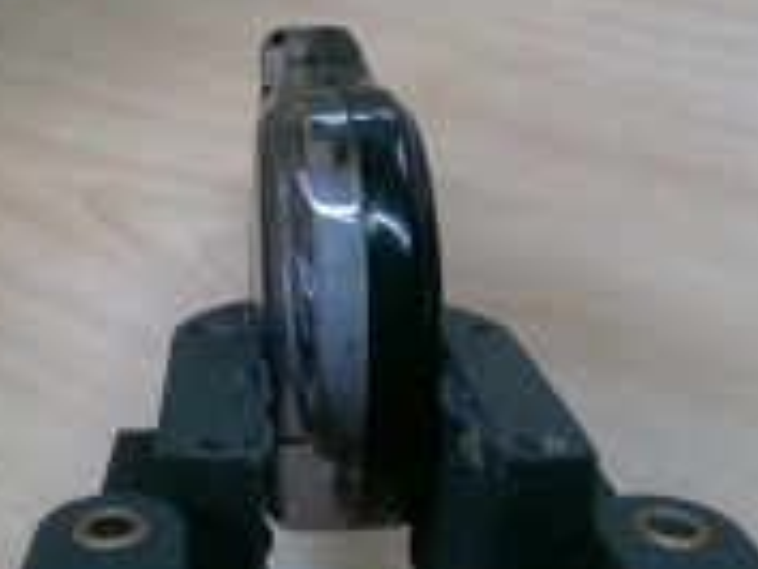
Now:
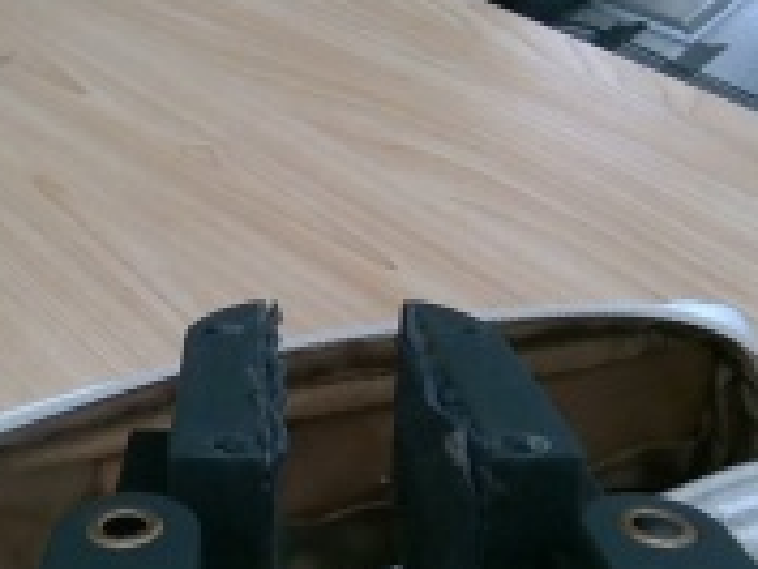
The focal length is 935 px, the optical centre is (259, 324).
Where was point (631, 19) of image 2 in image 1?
out of view
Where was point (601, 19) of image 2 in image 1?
out of view
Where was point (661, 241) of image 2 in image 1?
out of view
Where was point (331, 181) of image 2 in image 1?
out of view
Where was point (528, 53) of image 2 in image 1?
out of view
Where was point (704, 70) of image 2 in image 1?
out of view
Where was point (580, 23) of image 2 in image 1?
out of view
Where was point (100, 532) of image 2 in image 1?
on the gripper
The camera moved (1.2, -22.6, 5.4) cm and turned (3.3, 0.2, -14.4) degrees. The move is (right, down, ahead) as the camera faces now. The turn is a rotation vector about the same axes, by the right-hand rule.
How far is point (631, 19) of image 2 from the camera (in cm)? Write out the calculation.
Match in image 1: out of view, so can't triangulate
Depth: about 168.4 cm
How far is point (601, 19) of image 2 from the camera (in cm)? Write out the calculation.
Match in image 1: out of view, so can't triangulate
Depth: about 168.4 cm
